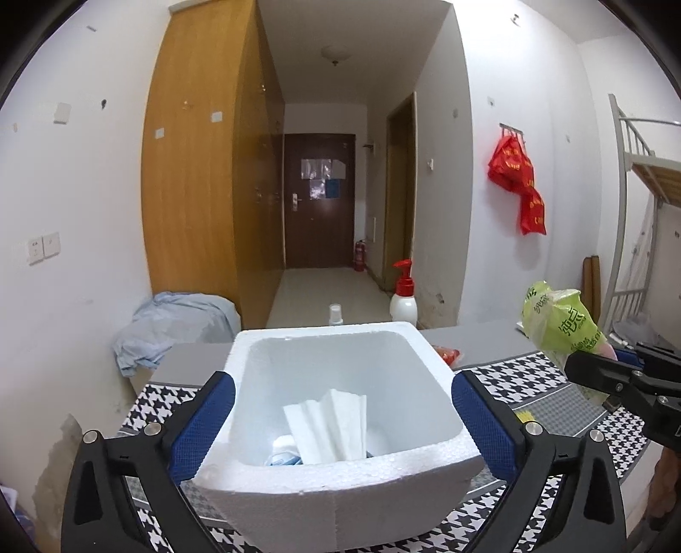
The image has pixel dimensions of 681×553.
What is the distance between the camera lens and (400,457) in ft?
0.389

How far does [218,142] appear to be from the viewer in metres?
1.078

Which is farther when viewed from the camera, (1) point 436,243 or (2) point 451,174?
(1) point 436,243

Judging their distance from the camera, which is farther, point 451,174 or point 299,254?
point 299,254

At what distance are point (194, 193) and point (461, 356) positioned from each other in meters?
1.394

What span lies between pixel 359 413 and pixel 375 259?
3176 mm

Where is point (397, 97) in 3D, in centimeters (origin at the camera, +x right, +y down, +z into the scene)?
(55.4, -201.3, 205.4)

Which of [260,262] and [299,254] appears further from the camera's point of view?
[299,254]

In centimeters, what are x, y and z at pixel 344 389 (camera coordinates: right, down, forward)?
(0.3, 10.0, 27.1)

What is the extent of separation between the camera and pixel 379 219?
304.7 cm

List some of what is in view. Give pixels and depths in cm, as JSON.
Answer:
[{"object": "foam box", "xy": [340, 480], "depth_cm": 10.6}, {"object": "wooden wardrobe", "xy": [199, 169], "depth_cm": 111.2}, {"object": "tissue", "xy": [330, 425], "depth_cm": 23.0}, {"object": "dark door", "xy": [319, 199], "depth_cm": 364.2}]

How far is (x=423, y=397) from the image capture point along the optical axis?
0.198 meters

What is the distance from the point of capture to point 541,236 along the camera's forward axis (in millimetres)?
1368

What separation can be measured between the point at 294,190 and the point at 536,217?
3.163m

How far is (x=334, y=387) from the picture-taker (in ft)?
0.879

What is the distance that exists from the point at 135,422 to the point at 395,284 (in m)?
2.895

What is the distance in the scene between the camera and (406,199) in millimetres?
2521

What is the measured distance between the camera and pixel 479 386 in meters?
0.092
